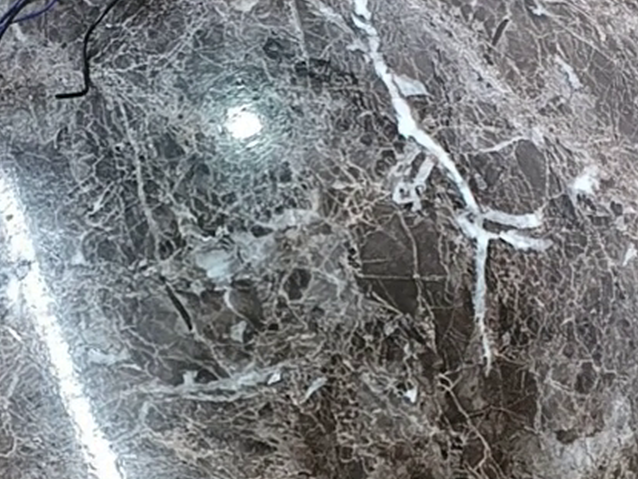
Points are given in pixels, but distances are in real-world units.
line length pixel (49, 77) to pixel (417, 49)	0.15 metres.
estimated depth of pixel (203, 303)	0.17 metres.
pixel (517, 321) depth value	0.17 metres.
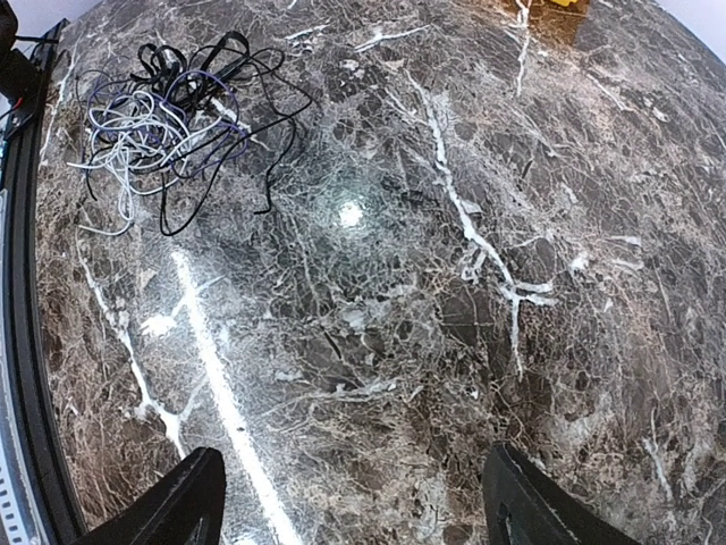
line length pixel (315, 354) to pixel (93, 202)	0.24 metres.
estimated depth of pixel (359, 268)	0.23 metres.
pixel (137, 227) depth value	0.26 metres.
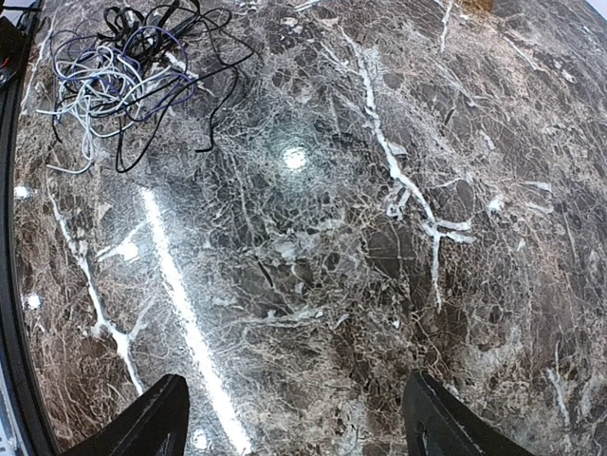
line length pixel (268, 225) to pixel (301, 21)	0.19 metres.
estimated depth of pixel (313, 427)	0.16 metres.
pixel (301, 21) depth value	0.25 metres.
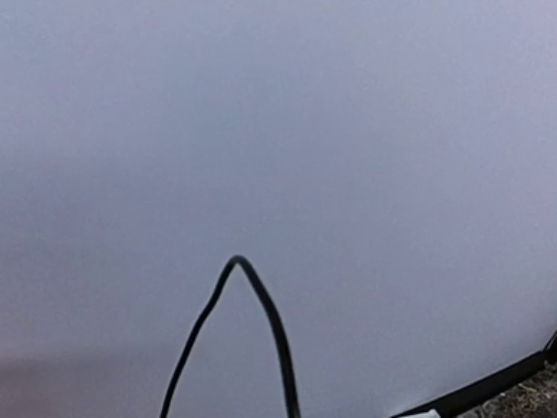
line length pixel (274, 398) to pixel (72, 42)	0.26 metres.
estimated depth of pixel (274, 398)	0.32 metres.
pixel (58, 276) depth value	0.20 metres.
